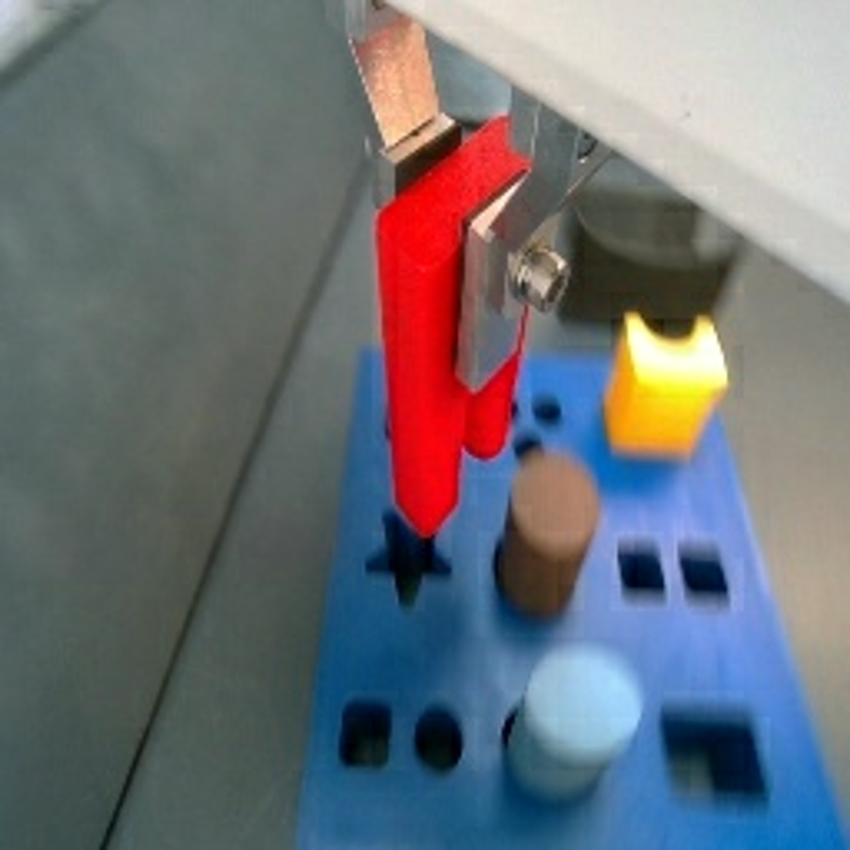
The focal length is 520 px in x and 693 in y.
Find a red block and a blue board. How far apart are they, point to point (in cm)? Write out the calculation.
Red block: pixel (420, 234), depth: about 12.1 cm
Blue board: pixel (423, 665), depth: about 24.9 cm
Gap across the image: about 11.9 cm
Depth gap = 24.9 - 12.1 = 12.8 cm
Total distance = sqrt(gap across the image^2 + depth gap^2) = sqrt(11.9^2 + 12.8^2) = 17.5 cm
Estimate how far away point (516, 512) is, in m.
0.231
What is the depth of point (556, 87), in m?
0.074
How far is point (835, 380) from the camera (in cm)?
40.1
